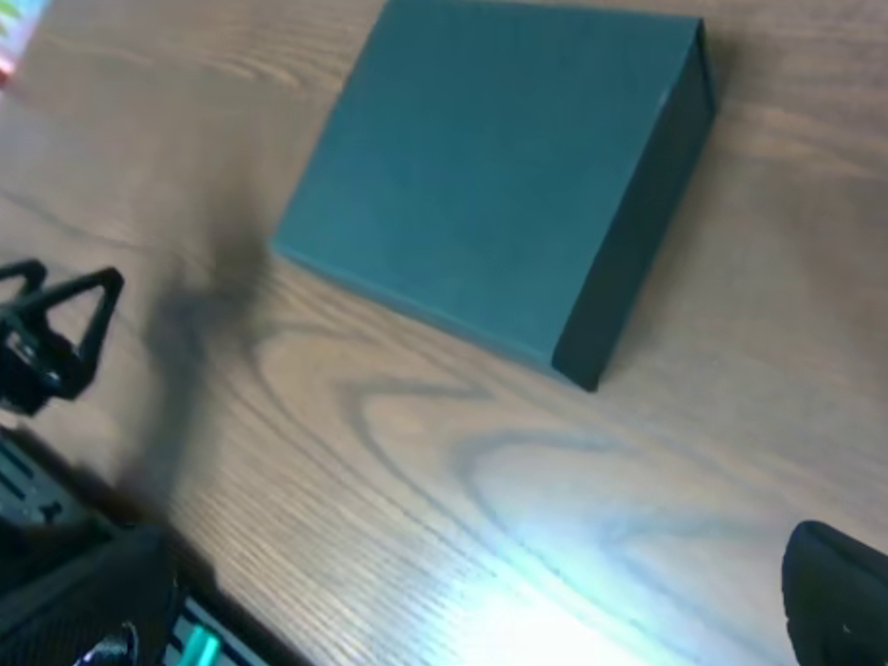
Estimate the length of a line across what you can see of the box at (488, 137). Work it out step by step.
True size ≈ 21.1 cm
Endpoints: (350, 76), (669, 219)
Size in the image = sqrt((669 - 350)^2 + (219 - 76)^2) = 350 px
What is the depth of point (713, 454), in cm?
32.2
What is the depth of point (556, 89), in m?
0.32
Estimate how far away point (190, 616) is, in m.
0.42
